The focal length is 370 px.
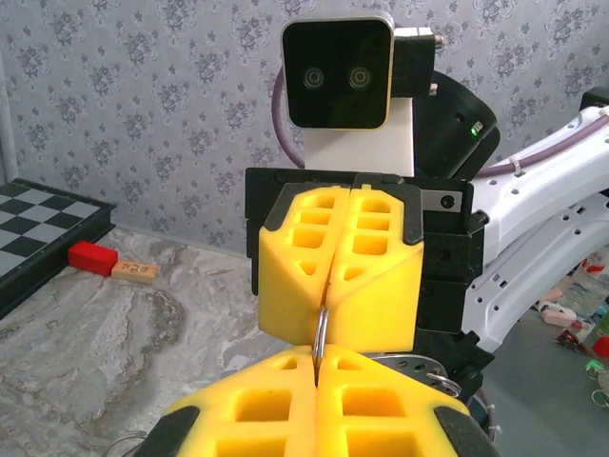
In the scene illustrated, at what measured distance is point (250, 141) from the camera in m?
0.663

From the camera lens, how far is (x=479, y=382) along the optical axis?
0.412 metres

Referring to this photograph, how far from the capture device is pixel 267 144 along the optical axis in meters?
0.665

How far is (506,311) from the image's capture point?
1.316 feet

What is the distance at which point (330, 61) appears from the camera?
5.77 inches

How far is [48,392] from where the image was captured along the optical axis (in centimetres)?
38.9

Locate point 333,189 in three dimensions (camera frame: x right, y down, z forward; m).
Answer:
(0.009, -0.015, 0.142)

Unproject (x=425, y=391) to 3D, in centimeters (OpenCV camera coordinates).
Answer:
(2.1, 3.0, 6.8)

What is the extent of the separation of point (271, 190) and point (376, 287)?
8.4 centimetres

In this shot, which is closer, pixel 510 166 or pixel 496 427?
pixel 510 166

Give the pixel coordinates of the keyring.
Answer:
(322, 335)

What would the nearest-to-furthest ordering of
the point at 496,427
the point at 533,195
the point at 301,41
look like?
the point at 301,41
the point at 533,195
the point at 496,427

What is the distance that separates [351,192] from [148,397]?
1.280ft

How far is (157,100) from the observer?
63.7 centimetres

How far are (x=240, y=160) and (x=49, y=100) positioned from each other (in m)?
0.345

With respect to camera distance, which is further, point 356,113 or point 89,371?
point 89,371

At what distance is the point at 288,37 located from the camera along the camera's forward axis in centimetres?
14.4

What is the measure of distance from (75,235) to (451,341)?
1.775ft
